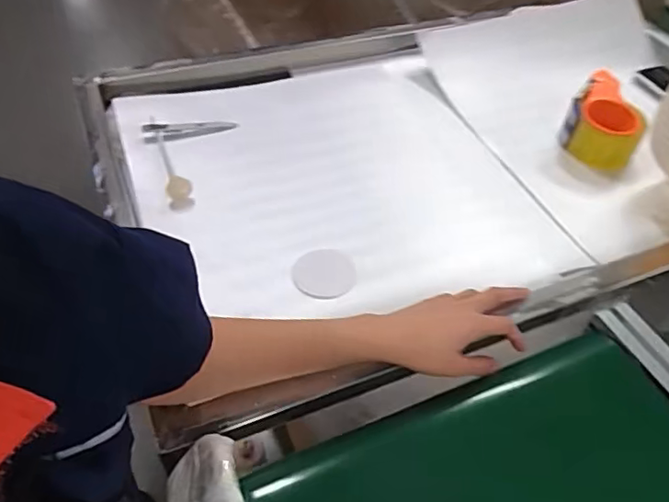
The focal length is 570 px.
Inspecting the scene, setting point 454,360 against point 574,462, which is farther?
point 574,462

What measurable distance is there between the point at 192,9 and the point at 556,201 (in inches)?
40.74

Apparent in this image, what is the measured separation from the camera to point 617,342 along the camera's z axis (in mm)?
582

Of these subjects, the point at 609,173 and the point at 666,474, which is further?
the point at 609,173

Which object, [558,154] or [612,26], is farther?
[612,26]

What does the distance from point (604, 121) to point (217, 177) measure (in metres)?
0.56

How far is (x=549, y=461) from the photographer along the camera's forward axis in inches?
25.03

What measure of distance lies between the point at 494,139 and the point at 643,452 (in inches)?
18.75

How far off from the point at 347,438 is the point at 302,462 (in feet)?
0.16

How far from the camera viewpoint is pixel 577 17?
1.02 m

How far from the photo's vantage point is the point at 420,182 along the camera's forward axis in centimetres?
78.1

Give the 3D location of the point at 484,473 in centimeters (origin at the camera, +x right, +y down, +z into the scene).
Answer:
(17.5, 25.9, 65.7)

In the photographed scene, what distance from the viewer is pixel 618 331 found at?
1.931ft

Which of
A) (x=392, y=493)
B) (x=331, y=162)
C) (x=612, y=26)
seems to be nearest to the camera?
(x=392, y=493)

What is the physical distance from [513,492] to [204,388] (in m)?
0.39

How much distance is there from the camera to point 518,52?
3.286 feet

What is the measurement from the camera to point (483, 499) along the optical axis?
65.1cm

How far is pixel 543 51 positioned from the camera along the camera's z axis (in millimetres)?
1003

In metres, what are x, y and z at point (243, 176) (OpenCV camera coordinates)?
(-0.123, -0.101, 0.768)

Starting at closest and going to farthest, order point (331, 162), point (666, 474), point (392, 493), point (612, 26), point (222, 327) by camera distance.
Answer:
point (222, 327) < point (666, 474) < point (392, 493) < point (331, 162) < point (612, 26)

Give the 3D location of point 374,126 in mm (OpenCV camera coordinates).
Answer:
(61, -190, 862)

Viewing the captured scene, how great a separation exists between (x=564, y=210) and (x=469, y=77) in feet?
1.21

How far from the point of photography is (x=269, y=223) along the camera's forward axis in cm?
71.3
